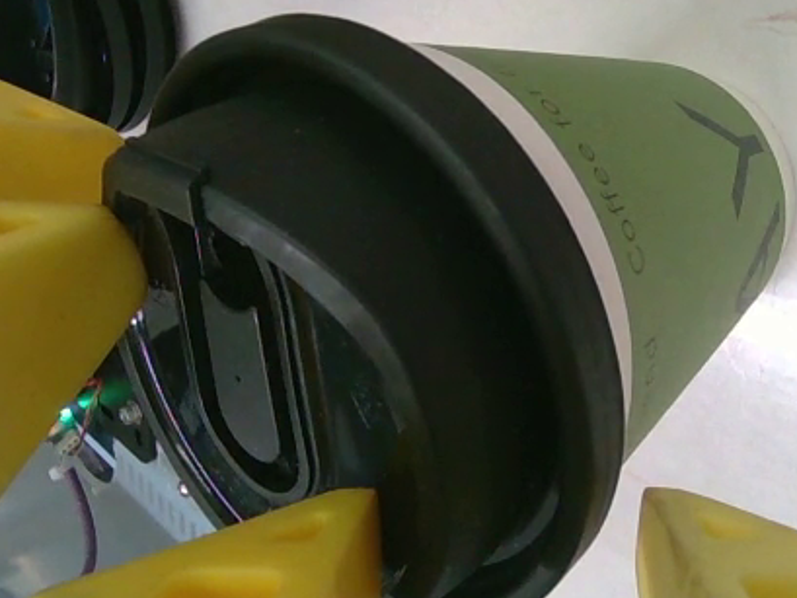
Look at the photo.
Operator: Robot, how far forward along the tool axis is the lone black lid @ <59, 30> from your fingertips?
A. 0.095 metres
B. 0.140 metres
C. 0.205 metres
Robot: C
Operator: Left of the end effector or right of it, where's the lone black lid @ <59, 30>?
A. left
B. right
Robot: A
Operator: In the wrist camera image, does the gripper need to move up or down to point straight at the lone black lid @ <59, 30>?
A. down
B. up
Robot: B
